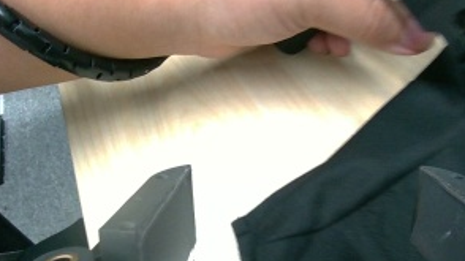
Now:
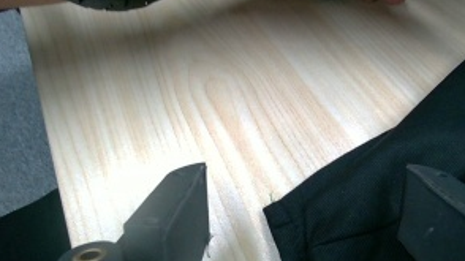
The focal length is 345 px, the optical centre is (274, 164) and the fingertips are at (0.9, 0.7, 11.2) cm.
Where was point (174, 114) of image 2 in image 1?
[169, 153]
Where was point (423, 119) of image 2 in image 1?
[350, 148]
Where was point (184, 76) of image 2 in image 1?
[177, 123]
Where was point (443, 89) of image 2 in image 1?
[370, 124]
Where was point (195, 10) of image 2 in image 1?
[187, 70]
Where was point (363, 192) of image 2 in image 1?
[302, 206]
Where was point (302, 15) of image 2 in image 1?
[270, 68]
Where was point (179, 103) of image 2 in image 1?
[173, 145]
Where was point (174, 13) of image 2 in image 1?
[172, 73]
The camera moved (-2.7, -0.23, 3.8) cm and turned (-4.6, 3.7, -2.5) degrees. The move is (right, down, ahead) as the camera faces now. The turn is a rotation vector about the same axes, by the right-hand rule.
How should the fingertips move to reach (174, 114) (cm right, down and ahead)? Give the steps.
Same point in image 1: (169, 153)
Lens distortion: small
Corrected for the turn = (169, 153) rotated by (4.6, -3.7, 2.5) degrees = (145, 119)
Shift in x = 145 - 174 = -29 px
Pixels from centre = 145 - 274 = -129 px
Depth = (focal length * move right - pixels from centre * move ahead) / shift = (345 * (-2.7) - (-129) * 3.8) / (-29) = (-931.5 - (-490.2)) / (-29) = -441.3 / (-29) = 15.2 cm
Right of the camera = (x - centre x) * depth / focal length = (174 - 274) * 15.2 / 345 = -4.4 cm
Down from the camera = (y - centre y) * depth / focal length = (114 - 164) * 15.2 / 345 = -2.2 cm
Offset = (right, down, depth) - fingertips = (-4.4, -2.2, 15.2) - (0.9, 0.7, 11.2) = (-5.3, -2.9, 4.0) cm
Would closing now pinch that exact spot? no
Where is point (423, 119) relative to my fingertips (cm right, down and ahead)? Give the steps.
Same point in image 1: (350, 148)
Lens distortion: small
Corrected for the turn = (350, 148) rotated by (4.6, -3.7, 2.5) degrees = (329, 123)
Shift in x = 329 - 423 = -94 px
Pixels from centre = 329 - 274 = 55 px
Depth = (focal length * move right - pixels from centre * move ahead) / shift = (345 * (-2.7) - 55 * 3.8) / (-94) = (-931.5 - 209) / (-94) = -1140.5 / (-94) = 12.1 cm
Right of the camera = (x - centre x) * depth / focal length = (423 - 274) * 12.1 / 345 = 5.2 cm
Down from the camera = (y - centre y) * depth / focal length = (119 - 164) * 12.1 / 345 = -1.6 cm
Offset = (right, down, depth) - fingertips = (5.2, -1.6, 12.1) - (0.9, 0.7, 11.2) = (4.3, -2.3, 0.9) cm
Would closing now pinch that exact spot? no
